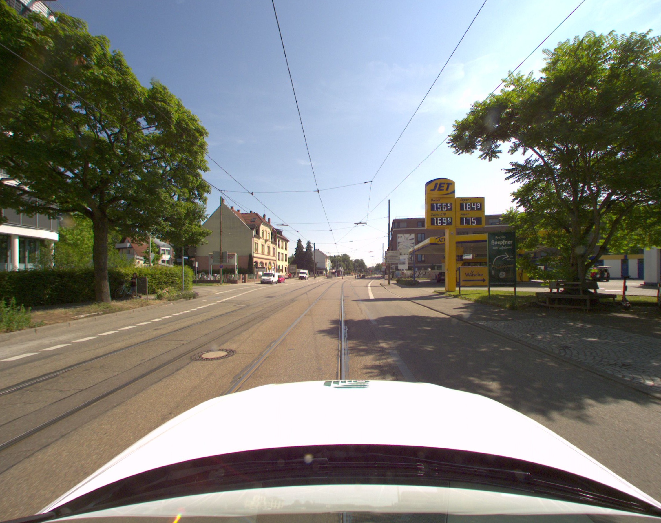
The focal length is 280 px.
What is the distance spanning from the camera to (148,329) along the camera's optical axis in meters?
7.74

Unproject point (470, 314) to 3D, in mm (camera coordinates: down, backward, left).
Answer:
(1835, -9602, -4924)

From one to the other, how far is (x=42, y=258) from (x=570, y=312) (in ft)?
96.7

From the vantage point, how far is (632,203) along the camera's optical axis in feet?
32.8

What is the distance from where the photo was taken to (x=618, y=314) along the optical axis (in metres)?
8.54

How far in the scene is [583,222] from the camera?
11.4 m

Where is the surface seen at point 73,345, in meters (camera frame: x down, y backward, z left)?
(1.75, -6.09, 5.39)

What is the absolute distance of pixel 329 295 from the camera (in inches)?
789

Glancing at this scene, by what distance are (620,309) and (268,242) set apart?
210 feet

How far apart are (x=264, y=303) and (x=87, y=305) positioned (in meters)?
8.14

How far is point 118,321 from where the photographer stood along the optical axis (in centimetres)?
951

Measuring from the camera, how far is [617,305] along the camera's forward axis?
371 inches

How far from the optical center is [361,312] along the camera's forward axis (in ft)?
35.0

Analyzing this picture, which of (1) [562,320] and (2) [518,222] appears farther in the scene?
(2) [518,222]

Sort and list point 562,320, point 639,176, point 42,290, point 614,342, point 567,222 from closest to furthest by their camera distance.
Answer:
point 614,342 < point 639,176 < point 562,320 < point 567,222 < point 42,290

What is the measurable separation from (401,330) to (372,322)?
1328 mm

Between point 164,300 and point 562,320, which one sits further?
point 164,300

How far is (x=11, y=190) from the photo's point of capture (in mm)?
10618

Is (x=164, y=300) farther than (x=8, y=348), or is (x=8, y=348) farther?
(x=164, y=300)

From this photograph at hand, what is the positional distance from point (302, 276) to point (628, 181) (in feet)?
227

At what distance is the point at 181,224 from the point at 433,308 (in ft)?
45.6

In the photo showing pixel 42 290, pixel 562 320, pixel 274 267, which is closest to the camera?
pixel 562 320

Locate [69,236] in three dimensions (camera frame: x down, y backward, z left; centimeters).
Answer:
(-209, -2566, 2267)
